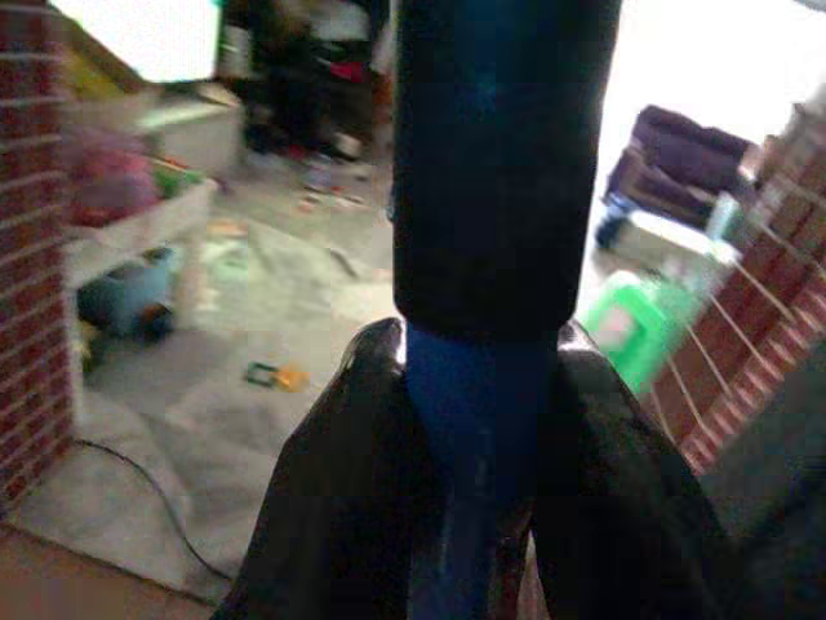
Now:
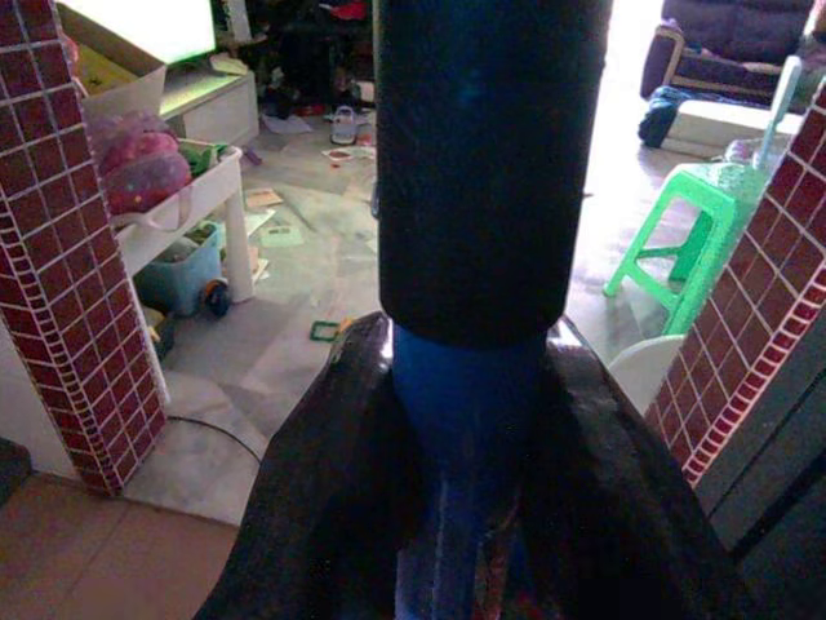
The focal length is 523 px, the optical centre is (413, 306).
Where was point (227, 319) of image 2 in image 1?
[164, 346]
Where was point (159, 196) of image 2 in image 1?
[118, 214]
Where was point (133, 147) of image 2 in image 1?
[104, 163]
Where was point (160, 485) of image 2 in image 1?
[50, 514]
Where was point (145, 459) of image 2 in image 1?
[40, 483]
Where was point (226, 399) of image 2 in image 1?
[144, 430]
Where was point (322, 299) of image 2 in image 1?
[265, 340]
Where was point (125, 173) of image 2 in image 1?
[90, 187]
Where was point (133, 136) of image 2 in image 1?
[107, 151]
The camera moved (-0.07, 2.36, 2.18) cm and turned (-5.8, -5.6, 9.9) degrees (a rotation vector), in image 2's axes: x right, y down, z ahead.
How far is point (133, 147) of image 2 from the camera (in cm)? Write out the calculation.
In image 1: (104, 163)
Lens distortion: small
Without the rotation = (104, 163) rotated by (5.8, 5.6, -9.9) degrees = (139, 164)
Disparity in y = 164 − 147 = 17 px
Pixels from centre = 164 − 306 = -142 px
Depth = (focal length × move down − pixels from centre × move ahead) ÷ disparity = (523 × 2.36 − (-142) × 2.18) ÷ 17 = (1234.28 − (-309.56)) ÷ 17 = 1543.84 ÷ 17 = 90.8 cm
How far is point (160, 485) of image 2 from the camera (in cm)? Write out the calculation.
In image 1: (50, 514)
Lens distortion: small
Without the rotation = (50, 514) rotated by (5.8, 5.6, -9.9) degrees = (165, 494)
Disparity in y = 494 − 485 = 9 px, too small to triangulate
Estimated depth ≈ 91.0 cm
